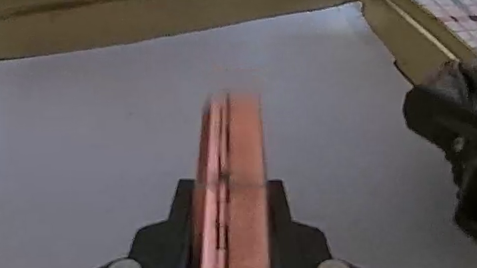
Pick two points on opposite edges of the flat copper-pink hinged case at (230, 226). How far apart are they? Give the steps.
True span ≈ 1.7 cm
Opposite edges: (195, 227), (269, 225)
Span in the image = √((269 - 195)² + (227 - 225)²) = 74 px
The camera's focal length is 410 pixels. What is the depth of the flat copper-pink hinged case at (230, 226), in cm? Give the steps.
Depth = focal length · true span / span in the image = 410 · 1.7 / 74 = 9.4 cm
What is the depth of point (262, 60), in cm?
22.9
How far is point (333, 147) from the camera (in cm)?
19.2
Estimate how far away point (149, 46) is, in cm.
21.8
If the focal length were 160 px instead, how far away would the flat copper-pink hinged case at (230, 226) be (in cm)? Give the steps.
Depth = focal length · true span / span in the image = 160 · 1.7 / 74 = 3.7 cm
